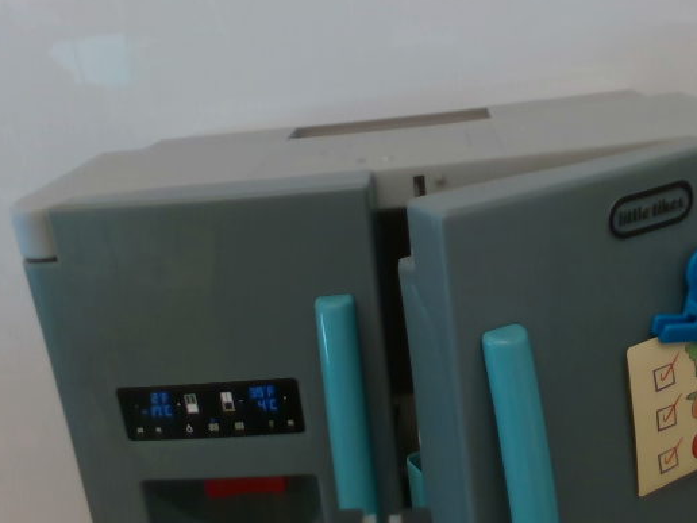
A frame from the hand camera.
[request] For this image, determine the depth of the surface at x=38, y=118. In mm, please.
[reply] 658
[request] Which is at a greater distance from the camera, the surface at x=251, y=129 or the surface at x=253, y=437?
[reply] surface at x=251, y=129
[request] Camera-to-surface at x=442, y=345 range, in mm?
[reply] 334
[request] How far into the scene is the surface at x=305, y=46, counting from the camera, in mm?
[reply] 626
